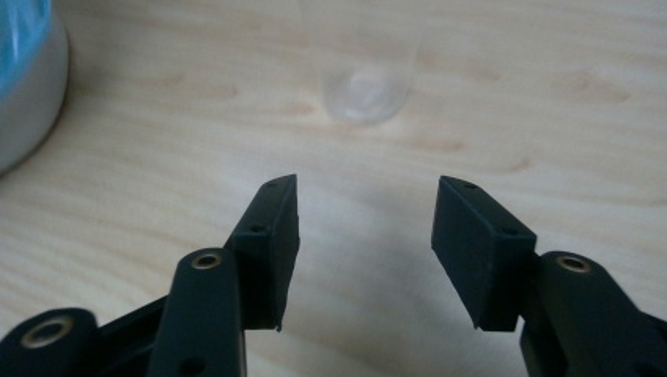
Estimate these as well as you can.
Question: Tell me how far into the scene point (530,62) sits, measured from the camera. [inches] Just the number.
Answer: 8.1

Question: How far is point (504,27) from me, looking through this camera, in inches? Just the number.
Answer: 8.8

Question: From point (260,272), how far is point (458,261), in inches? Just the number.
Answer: 1.9

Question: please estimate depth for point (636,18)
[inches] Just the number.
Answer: 8.7

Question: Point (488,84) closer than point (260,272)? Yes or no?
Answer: No

